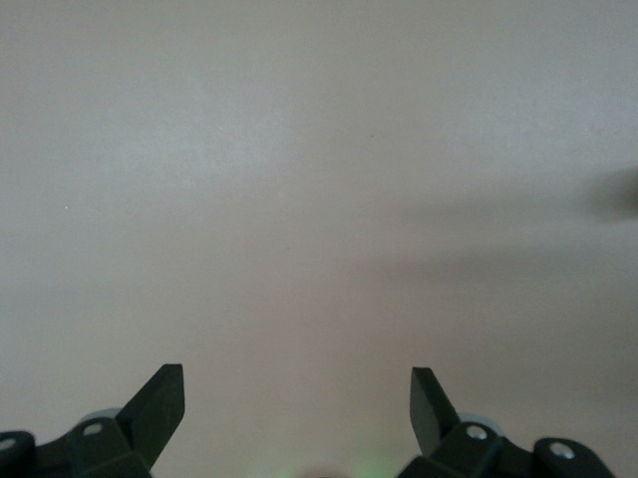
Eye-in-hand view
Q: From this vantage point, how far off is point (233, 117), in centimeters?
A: Around 59.7 centimeters.
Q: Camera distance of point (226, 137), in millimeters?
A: Point (226, 137) sits about 603 millimeters away.
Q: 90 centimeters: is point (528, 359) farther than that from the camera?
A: no
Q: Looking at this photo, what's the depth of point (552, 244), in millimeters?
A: 625 millimeters from the camera.
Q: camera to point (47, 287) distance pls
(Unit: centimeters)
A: Close to 65.4 centimeters.
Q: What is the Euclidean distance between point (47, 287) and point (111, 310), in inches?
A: Estimated: 4.5 inches.
